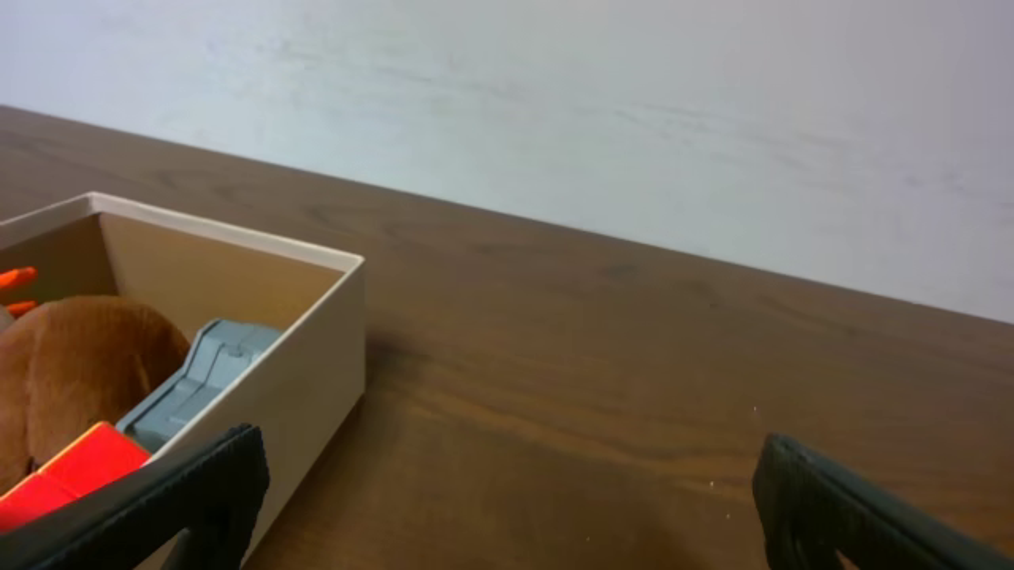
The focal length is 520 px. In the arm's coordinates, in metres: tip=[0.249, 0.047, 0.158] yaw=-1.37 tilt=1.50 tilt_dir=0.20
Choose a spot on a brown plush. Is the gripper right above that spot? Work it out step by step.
Brown plush: pixel (92, 349)
Where the gripper would land: below the picture
Error right in the picture ≈ -0.176 m
Error up in the picture ≈ 0.114 m
Picture right, in the arm's axes = (cos(yaw), sin(yaw)) = (cos(-1.37), sin(-1.37)) = (0.199, -0.980)
Picture up, in the arm's axes = (-sin(yaw), cos(yaw)) = (0.980, 0.199)
Move = error right · picture right + error up · picture up = -0.176 · (0.199, -0.980) + 0.114 · (0.980, 0.199) = (0.077, 0.195) m
New position = tip + move = (0.249, 0.047) + (0.077, 0.195) = (0.326, 0.242) m
Length of the move = √(0.077² + 0.195²) = 0.210 m
Lined up (within 0.02 m)? 0.210 ≥ 0.02, so no
